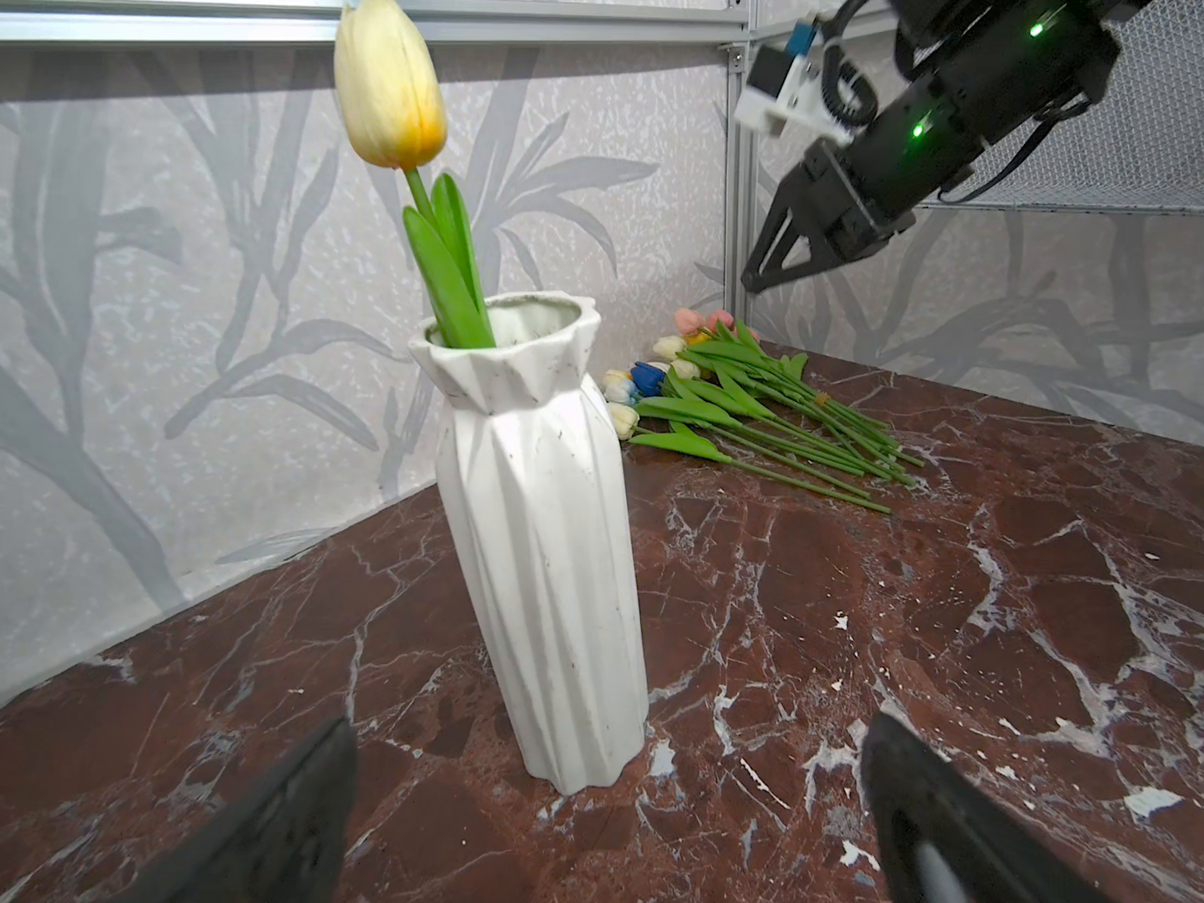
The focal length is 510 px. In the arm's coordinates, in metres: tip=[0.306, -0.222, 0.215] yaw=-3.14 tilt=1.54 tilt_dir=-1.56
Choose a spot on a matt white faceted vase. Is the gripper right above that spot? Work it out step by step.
Matt white faceted vase: pixel (532, 491)
Where the gripper would land: below the picture
Error right in the picture: about -0.028 m
Error up in the picture: about 0.102 m
Picture right, in the arm's axes = (cos(yaw), sin(yaw)) = (cos(-3.14), sin(-3.14)) = (-1.000, -0.002)
Picture up, in the arm's axes = (-sin(yaw), cos(yaw)) = (0.002, -1.000)
Move = error right * picture right + error up * picture up = -0.028 * (-1.000, -0.002) + 0.102 * (0.002, -1.000) = (0.028, -0.102) m
Goal = tip + move = (0.306, -0.222) + (0.028, -0.102) = (0.334, -0.324) m
Distance to move = sqrt(0.028^2 + (-0.102)^2) = 0.106 m
Lined up (within 0.02 m)? 0.106 >= 0.02, so no
